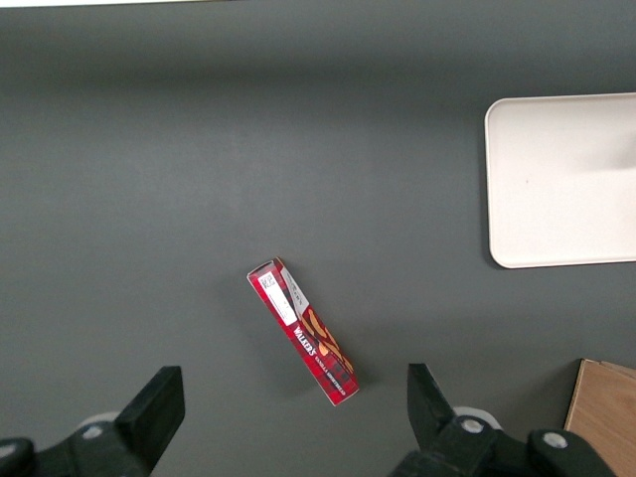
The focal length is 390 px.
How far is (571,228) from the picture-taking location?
613mm

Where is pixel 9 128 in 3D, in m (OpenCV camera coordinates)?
(-0.483, -0.178, 0.595)

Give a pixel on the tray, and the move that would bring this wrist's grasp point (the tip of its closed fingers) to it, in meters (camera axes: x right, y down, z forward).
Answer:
(556, 190), offset (0.389, -0.138, 0.448)

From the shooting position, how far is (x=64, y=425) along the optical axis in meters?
0.61

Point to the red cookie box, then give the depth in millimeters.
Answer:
[303,332], 503 millimeters

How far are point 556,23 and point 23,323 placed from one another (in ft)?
3.17

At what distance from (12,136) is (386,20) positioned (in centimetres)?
61.0

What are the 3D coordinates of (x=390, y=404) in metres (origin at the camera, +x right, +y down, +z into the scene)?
(0.111, 0.260, 0.620)

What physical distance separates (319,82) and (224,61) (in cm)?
15.3

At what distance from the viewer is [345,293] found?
613 mm

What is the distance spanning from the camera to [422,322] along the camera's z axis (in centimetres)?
61.6

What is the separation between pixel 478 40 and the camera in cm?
60.4

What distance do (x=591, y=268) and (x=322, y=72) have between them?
53.4 centimetres

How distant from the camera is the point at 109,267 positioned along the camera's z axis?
1.989ft

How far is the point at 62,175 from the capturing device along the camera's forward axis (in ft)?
1.97

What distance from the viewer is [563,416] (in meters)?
0.62
